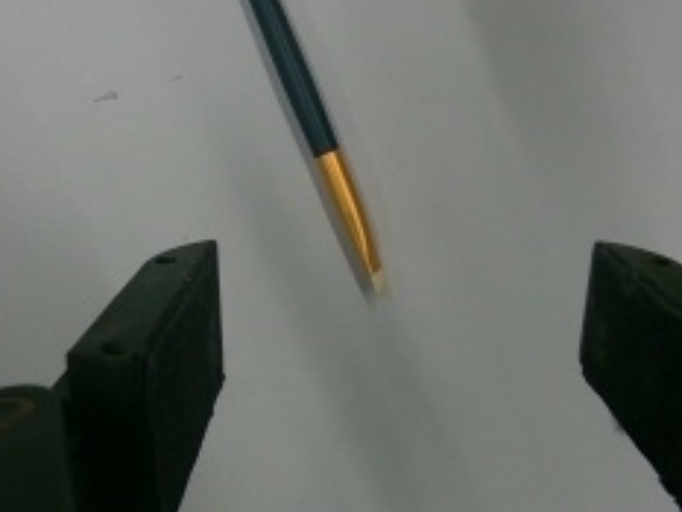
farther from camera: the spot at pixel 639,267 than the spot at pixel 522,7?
no
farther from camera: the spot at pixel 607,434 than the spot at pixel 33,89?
yes
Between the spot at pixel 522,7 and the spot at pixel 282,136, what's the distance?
7.7cm
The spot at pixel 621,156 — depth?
18.6cm
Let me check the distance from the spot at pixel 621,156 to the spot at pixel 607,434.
8.5cm
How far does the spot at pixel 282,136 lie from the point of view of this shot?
17.4cm
